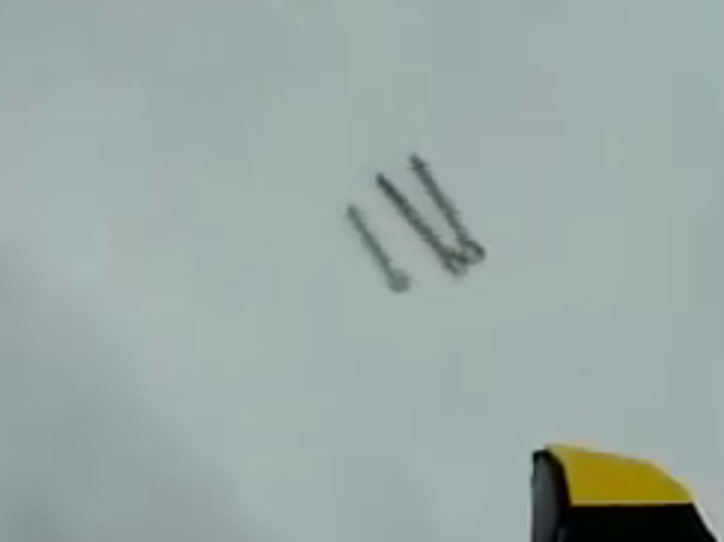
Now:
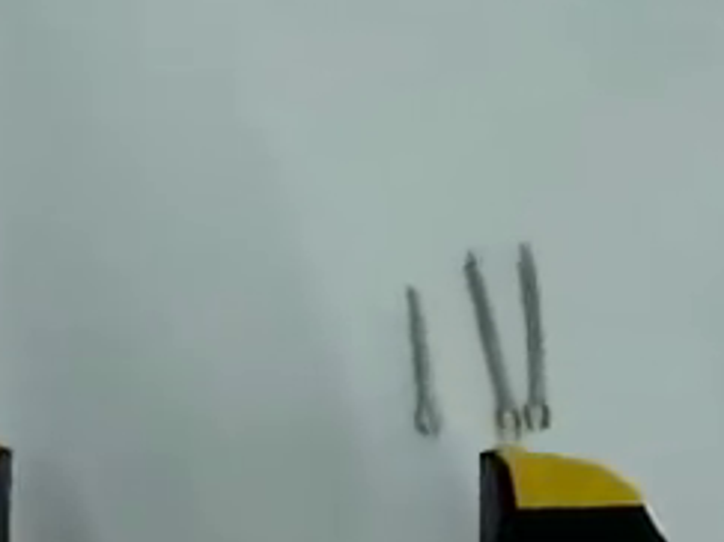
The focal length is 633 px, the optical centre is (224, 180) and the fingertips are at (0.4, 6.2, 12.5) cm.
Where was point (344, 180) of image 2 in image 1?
[275, 157]
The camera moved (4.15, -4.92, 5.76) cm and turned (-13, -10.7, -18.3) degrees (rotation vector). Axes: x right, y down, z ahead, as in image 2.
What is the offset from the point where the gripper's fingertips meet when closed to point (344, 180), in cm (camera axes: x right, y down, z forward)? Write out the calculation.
Match in image 1: (275, 157)
Lens distortion: small
Without the rotation = (275, 157) rotated by (13, 10.7, 18.3) degrees = (428, 47)
Disparity in y = 47 - 180 = -133 px
Pixels from centre = 47 - 180 = -133 px
Depth = (focal length · move down - pixels from centre · move ahead) / disparity = (633 · (-4.92) - (-133) · 5.76) / (-133) = (-3114.36 - (-766.08)) / (-133) = -2348.28 / (-133) = 17.7 cm
Right of the camera = (x - centre x) · depth / focal length = (344 - 224) · 17.7 / 633 = 3.4 cm
Down from the camera = (y - centre y) · depth / focal length = (180 - 180) · 17.7 / 633 = 0.0 cm
Offset = (right, down, depth) - fingertips = (3.4, 0.0, 17.7) - (0.4, 6.2, 12.5) = (3.0, -6.2, 5.2) cm
Would the fingertips close on that exact spot? no
